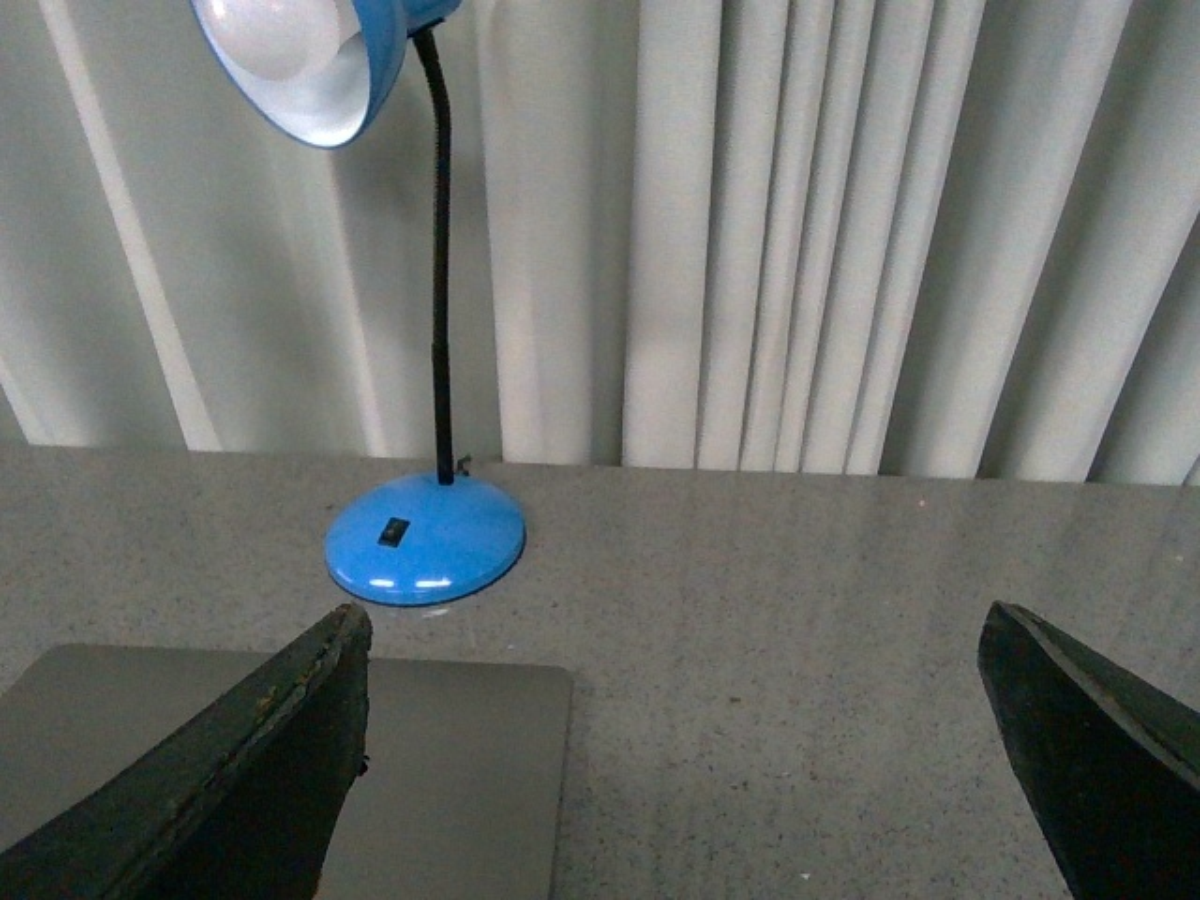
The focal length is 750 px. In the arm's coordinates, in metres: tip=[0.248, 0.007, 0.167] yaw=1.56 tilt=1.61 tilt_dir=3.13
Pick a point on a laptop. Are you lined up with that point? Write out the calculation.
Laptop: at (462, 769)
Spot straight below the gripper: below the picture
Offset right in the picture ~ -0.081 m
Offset up in the picture ~ 0.175 m
Picture right, in the arm's axes = (cos(yaw), sin(yaw)) = (cos(1.56), sin(1.56)) = (0.011, 1.000)
Picture up, in the arm's axes = (-sin(yaw), cos(yaw)) = (-1.000, 0.011)
Move = offset right * picture right + offset up * picture up = -0.081 * (0.011, 1.000) + 0.175 * (-1.000, 0.011) = (-0.176, -0.079) m
Target = tip + move = (0.248, 0.007) + (-0.176, -0.079) = (0.072, -0.072) m
Distance to move = sqrt((-0.176)**2 + (-0.079)**2) = 0.193 m
Lined up (within 0.02 m)? 0.193 >= 0.02, so no
